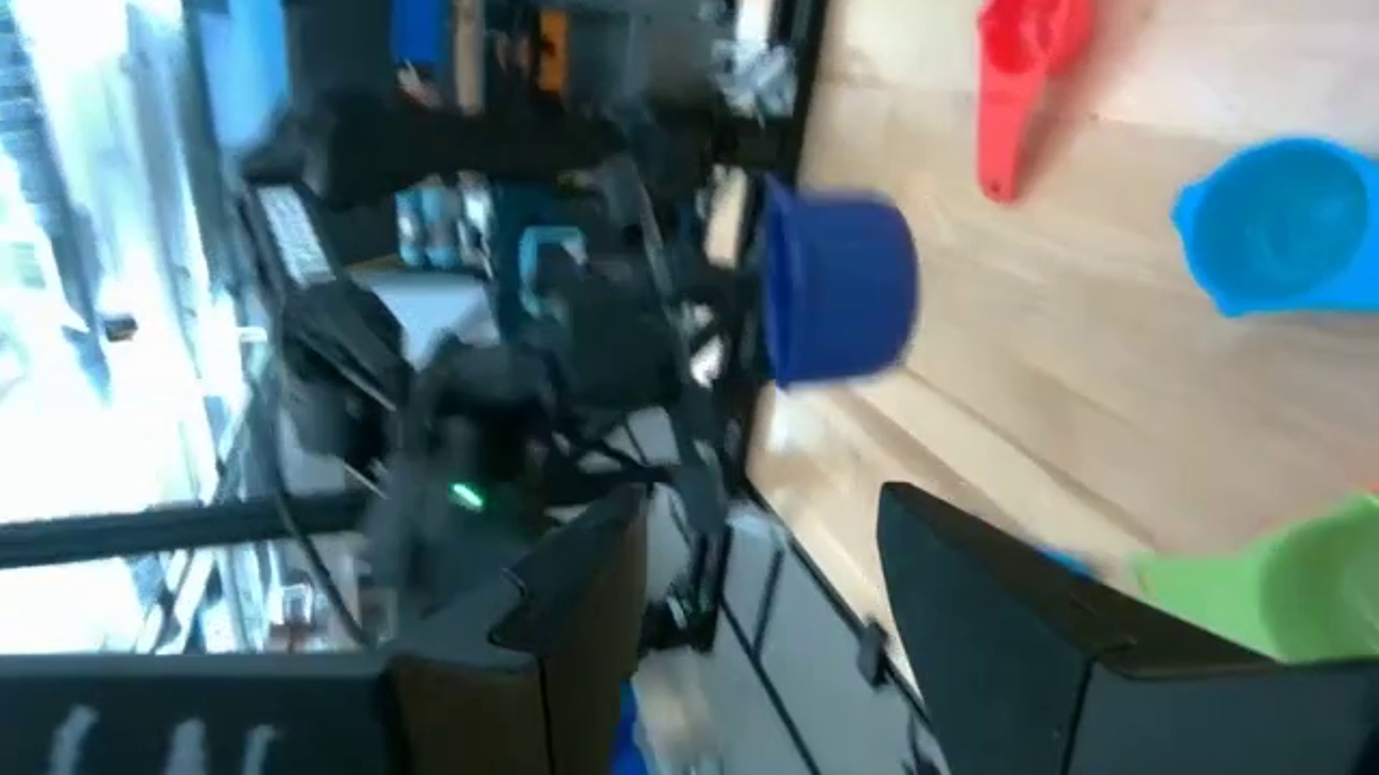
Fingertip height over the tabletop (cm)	30.2
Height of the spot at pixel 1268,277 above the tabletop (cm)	1.9
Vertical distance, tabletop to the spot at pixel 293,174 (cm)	41.2
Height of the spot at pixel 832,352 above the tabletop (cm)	21.1
